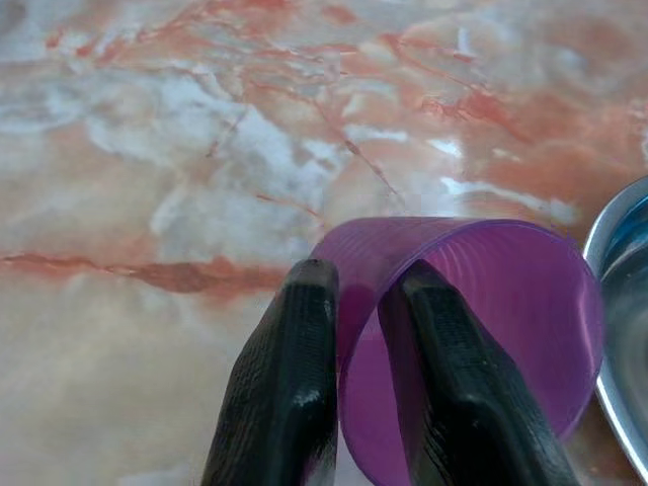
the spot at (21, 84) z distance from camera (cm): 25.0
camera-to-spot at (203, 184) distance (cm): 21.7
the spot at (156, 403) observed depth (cm): 16.0
